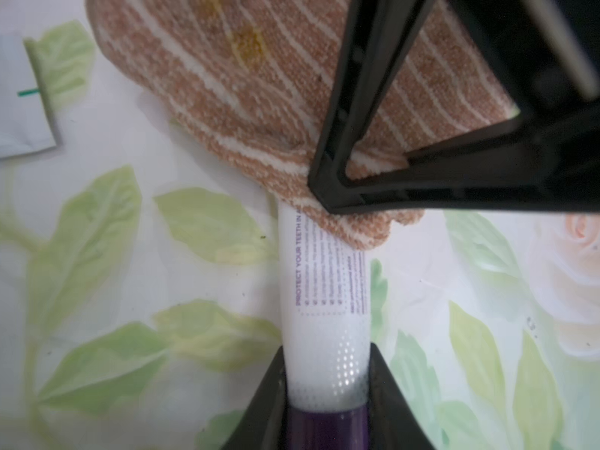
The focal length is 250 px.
Q: quick one: wrist camera frame, up or down for the fingers to point at the toothpaste tube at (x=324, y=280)
Tell me briefly.
A: It's up.
Q: what depth is the toothpaste tube at
(in meters) Tell me briefly.
A: That's 0.084 metres.
